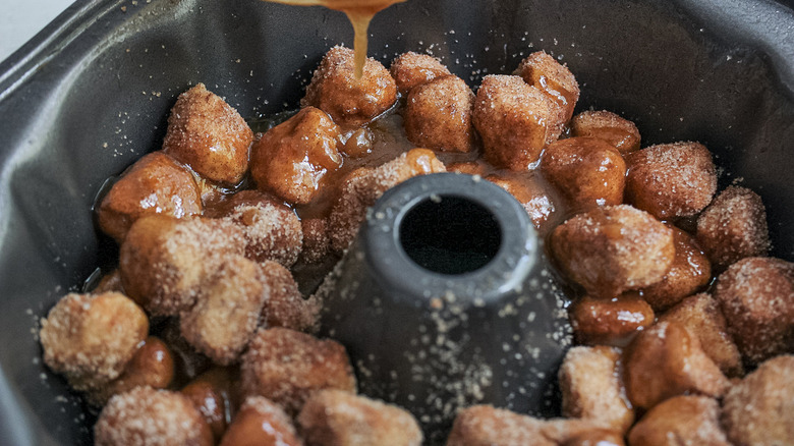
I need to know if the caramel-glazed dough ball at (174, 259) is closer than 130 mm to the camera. no
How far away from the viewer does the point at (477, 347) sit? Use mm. 303 mm
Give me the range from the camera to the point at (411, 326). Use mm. 299 mm
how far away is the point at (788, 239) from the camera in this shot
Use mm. 341 mm
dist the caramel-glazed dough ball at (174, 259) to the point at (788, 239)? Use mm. 187 mm
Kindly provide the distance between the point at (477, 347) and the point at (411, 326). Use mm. 20 mm
